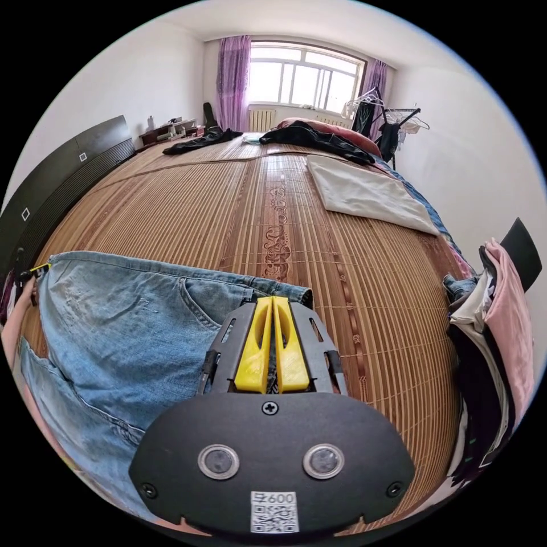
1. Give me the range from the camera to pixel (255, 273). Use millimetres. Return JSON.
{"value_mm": 271}
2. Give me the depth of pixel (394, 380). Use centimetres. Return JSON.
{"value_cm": 17.3}
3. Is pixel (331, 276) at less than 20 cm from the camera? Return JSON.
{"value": false}
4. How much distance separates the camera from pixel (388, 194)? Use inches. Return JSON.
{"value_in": 18.6}
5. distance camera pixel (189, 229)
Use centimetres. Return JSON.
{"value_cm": 34.8}
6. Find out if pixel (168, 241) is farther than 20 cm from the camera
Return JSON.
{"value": true}
